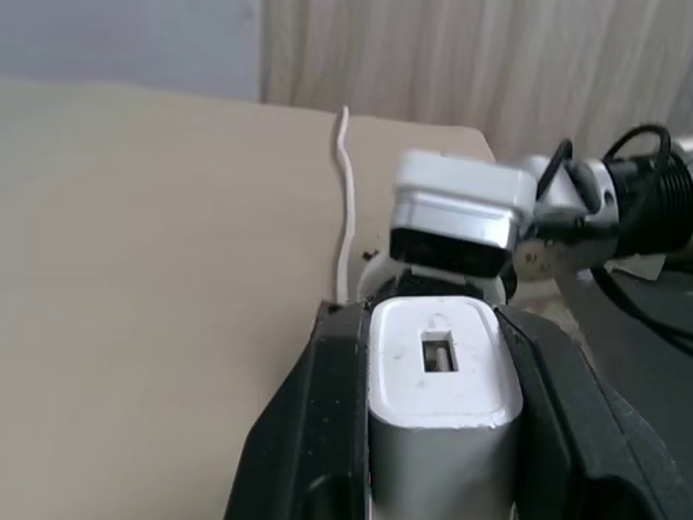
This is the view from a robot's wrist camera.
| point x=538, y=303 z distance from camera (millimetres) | 332 |
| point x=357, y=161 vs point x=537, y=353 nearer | point x=537, y=353 |
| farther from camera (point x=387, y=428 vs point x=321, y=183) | point x=321, y=183 |
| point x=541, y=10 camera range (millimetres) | 1281 |
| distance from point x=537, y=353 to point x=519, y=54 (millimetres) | 1417 |
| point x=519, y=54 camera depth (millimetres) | 1331 |
